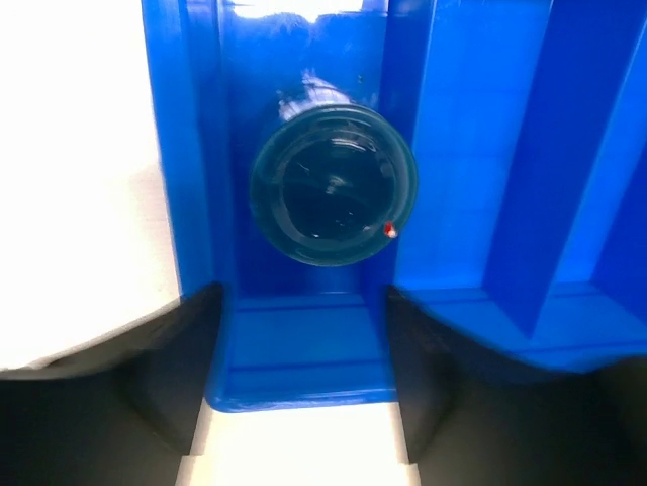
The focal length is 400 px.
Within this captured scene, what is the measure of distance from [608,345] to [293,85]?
0.718ft

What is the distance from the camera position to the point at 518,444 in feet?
0.136

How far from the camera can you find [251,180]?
14.6cm

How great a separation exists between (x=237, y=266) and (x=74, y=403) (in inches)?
7.37

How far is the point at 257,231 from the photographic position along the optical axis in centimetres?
22.8

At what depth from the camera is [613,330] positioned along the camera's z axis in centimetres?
22.8

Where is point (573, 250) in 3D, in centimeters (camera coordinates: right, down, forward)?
(17.2, 0.2, 26.2)

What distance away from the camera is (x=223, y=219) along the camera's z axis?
210 millimetres

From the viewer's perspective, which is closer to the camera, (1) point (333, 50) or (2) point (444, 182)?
(1) point (333, 50)

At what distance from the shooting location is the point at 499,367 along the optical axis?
7.4 cm

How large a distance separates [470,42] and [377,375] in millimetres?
170

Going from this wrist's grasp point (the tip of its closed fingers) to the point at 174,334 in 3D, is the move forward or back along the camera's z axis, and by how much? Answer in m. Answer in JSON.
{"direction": "back", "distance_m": 0.056}

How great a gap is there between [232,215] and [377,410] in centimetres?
20.2

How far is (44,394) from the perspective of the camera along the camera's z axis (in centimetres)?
4.5

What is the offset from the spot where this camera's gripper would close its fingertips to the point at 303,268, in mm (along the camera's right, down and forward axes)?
(-2, -3, 93)

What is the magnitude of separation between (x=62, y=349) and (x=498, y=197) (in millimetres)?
292

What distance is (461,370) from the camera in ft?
0.229

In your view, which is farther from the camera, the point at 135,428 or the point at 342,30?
the point at 342,30

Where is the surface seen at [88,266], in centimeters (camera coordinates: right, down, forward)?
(-13.4, 1.2, 23.2)

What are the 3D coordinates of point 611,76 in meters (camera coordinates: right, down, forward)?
(0.122, -0.070, 0.162)

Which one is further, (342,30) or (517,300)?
(517,300)

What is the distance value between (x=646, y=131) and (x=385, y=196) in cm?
18.8

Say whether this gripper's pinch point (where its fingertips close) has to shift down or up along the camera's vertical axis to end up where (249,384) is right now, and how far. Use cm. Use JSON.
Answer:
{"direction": "down", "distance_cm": 4.8}

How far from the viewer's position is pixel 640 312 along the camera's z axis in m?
0.239

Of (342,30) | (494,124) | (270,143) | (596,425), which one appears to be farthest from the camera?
(494,124)

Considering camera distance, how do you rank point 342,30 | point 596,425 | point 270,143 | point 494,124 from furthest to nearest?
point 494,124 → point 342,30 → point 270,143 → point 596,425

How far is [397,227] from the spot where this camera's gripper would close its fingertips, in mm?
46
